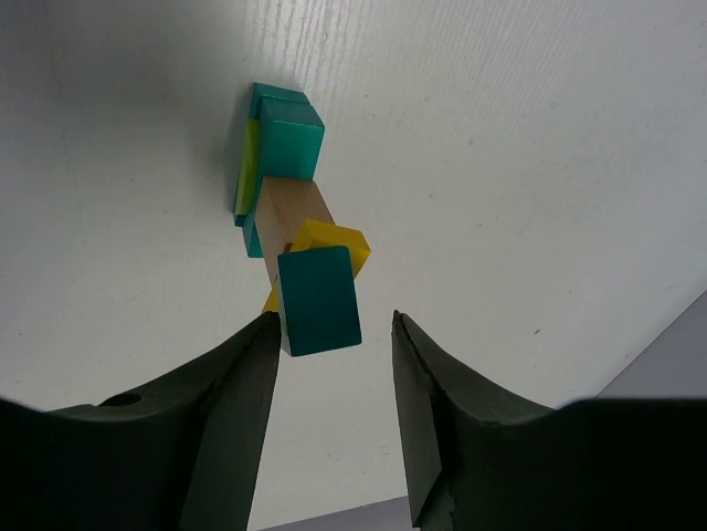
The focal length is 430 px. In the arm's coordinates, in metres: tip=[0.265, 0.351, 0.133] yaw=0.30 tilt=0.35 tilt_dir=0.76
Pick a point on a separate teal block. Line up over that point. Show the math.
Separate teal block: at (317, 292)
Going straight down, the gripper lands at: (335, 320)
Offset right in the picture ≈ -0.005 m
Offset up in the picture ≈ 0.009 m
Picture right, in the arm's axes = (cos(yaw), sin(yaw)) = (cos(0.30), sin(0.30)) = (0.955, 0.296)
Picture up, in the arm's axes = (-sin(yaw), cos(yaw)) = (-0.296, 0.955)
Move = offset right × picture right + offset up × picture up = -0.005 × (0.955, 0.296) + 0.009 × (-0.296, 0.955) = (-0.007, 0.007) m
Target = tip + move = (0.265, 0.351) + (-0.007, 0.007) = (0.258, 0.358) m
Length of the move = √((-0.007)² + 0.007²) = 0.010 m
Already lined up (within 0.02 m)? 0.010 < 0.02, so yes
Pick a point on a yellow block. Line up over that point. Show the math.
Yellow block: at (315, 235)
Going straight down, the gripper lands at: (335, 320)
Offset right in the picture ≈ -0.001 m
Offset up in the picture ≈ 0.021 m
Picture right, in the arm's axes = (cos(yaw), sin(yaw)) = (cos(0.30), sin(0.30)) = (0.955, 0.296)
Picture up, in the arm's axes = (-sin(yaw), cos(yaw)) = (-0.296, 0.955)
Move = offset right × picture right + offset up × picture up = -0.001 × (0.955, 0.296) + 0.021 × (-0.296, 0.955) = (-0.007, 0.020) m
Target = tip + move = (0.265, 0.351) + (-0.007, 0.020) = (0.258, 0.371) m
Length of the move = √((-0.007)² + 0.020²) = 0.021 m
Already lined up (within 0.02 m)? 0.021 ≥ 0.02, so no
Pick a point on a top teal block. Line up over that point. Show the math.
Top teal block: at (261, 91)
Going straight down, the gripper lands at: (335, 320)
Offset right in the picture ≈ -0.003 m
Offset up in the picture ≈ 0.042 m
Picture right, in the arm's axes = (cos(yaw), sin(yaw)) = (cos(0.30), sin(0.30)) = (0.955, 0.296)
Picture up, in the arm's axes = (-sin(yaw), cos(yaw)) = (-0.296, 0.955)
Move = offset right × picture right + offset up × picture up = -0.003 × (0.955, 0.296) + 0.042 × (-0.296, 0.955) = (-0.015, 0.039) m
Target = tip + move = (0.265, 0.351) + (-0.015, 0.039) = (0.250, 0.390) m
Length of the move = √((-0.015)² + 0.039²) = 0.042 m
Already lined up (within 0.02 m)? 0.042 ≥ 0.02, so no
